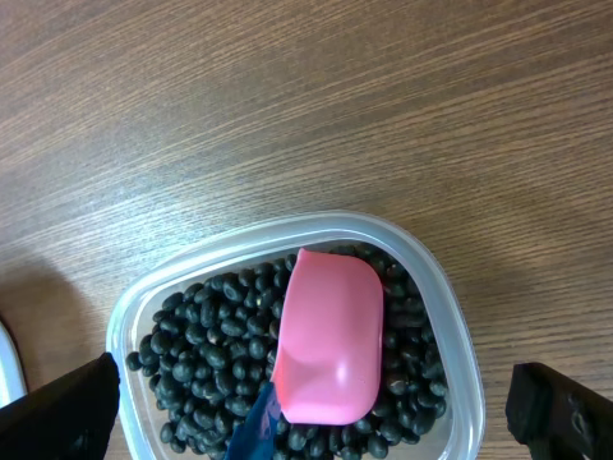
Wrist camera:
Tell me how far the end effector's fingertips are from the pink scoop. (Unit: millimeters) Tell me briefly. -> 63 mm in a straight line.
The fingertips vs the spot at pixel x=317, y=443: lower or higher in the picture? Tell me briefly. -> The fingertips are higher in the picture.
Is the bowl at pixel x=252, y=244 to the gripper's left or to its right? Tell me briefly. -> Left!
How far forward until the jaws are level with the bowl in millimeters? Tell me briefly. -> 85 mm from the fingertips.
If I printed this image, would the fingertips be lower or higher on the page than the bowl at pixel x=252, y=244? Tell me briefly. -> In the image, the fingertips appear lower than the bowl at pixel x=252, y=244.
